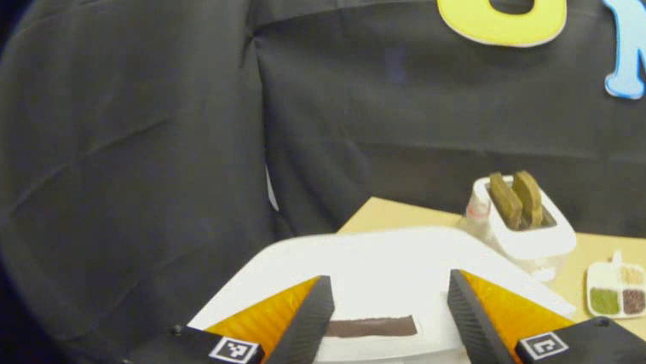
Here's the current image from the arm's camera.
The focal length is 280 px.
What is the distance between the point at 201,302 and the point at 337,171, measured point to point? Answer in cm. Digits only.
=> 67.9
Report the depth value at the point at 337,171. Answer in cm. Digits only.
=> 84.5
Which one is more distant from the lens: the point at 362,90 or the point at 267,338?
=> point at 362,90
